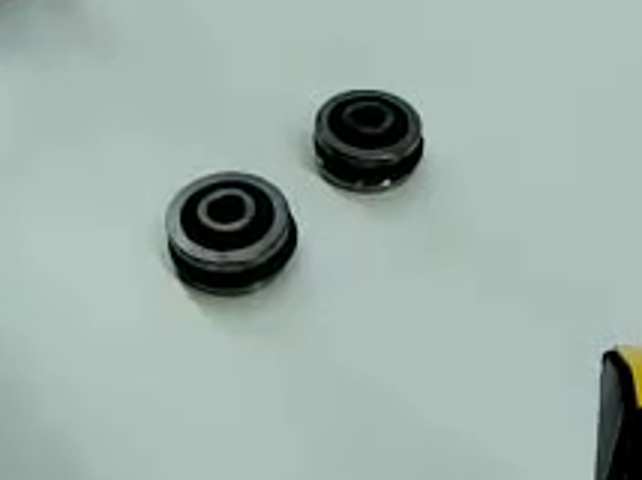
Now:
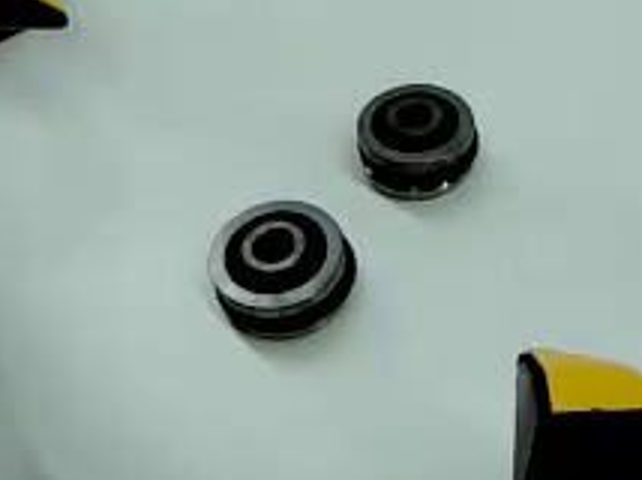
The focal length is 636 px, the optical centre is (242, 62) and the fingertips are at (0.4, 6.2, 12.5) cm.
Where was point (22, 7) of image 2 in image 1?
out of view
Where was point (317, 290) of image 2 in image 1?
[260, 252]
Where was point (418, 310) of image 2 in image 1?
[356, 289]
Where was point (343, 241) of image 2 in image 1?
[288, 215]
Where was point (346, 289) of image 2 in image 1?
[286, 257]
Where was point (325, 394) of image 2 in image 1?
[261, 352]
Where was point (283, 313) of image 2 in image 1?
[227, 269]
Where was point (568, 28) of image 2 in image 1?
[523, 63]
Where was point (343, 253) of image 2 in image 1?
[287, 226]
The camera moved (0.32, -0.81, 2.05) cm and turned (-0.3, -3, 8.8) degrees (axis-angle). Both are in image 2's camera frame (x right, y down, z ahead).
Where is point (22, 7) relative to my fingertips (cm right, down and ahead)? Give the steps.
Match in image 1: out of view, so can't triangulate
Depth by eye ≈ 24.0 cm
Right of the camera ≈ -8.7 cm
Down from the camera ≈ -2.2 cm
Offset = (right, down, depth) - fingertips = (-8.7, -2.2, 24.0) - (0.4, 6.2, 12.5) = (-9.1, -8.4, 11.5) cm
Between the fingers? no
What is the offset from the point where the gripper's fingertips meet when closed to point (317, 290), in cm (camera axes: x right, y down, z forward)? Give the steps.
Match in image 1: (260, 252)
Lens distortion: too large to triangulate
Depth by eye ≈ 17.0 cm
Right of the camera ≈ 2.1 cm
Down from the camera ≈ 6.4 cm
Offset = (right, down, depth) - fingertips = (2.1, 6.4, 17.0) - (0.4, 6.2, 12.5) = (1.7, 0.2, 4.5) cm
Between the fingers? no
